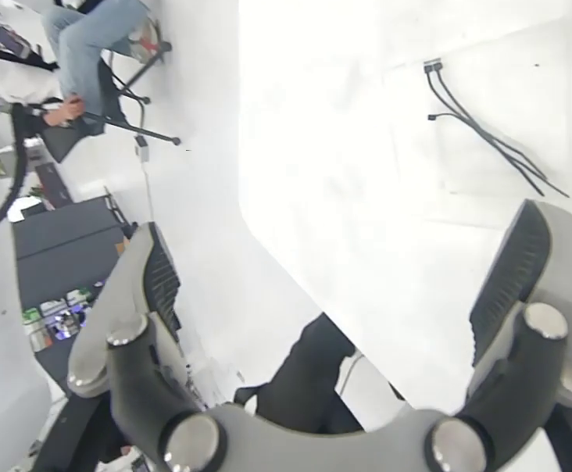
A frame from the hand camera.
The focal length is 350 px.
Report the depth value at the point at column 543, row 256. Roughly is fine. The camera is 7 centimetres from the point at column 543, row 256.
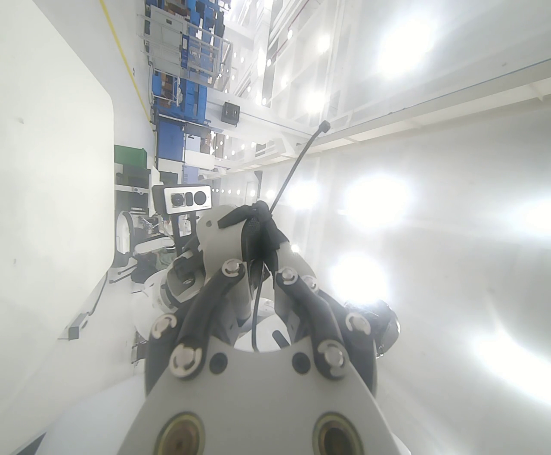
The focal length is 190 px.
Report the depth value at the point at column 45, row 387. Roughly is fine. The camera is 116 centimetres from the point at column 45, row 387.
